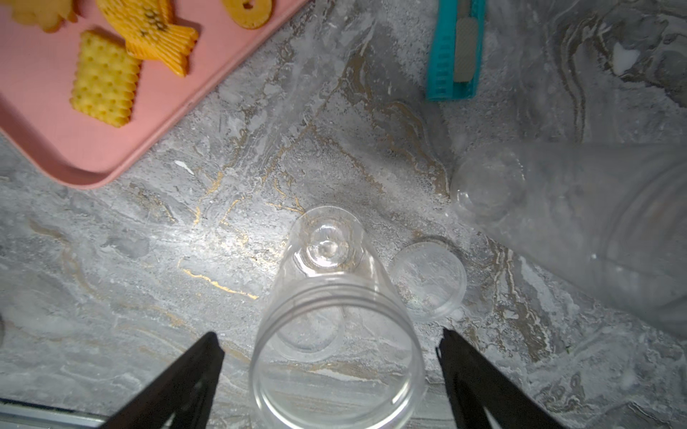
the pink tray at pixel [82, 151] depth from viewpoint (cm): 17.2
the pink tray above/below tool axis (wrist cam) (cm): up by 4.6
required lateral move for the pink tray: left
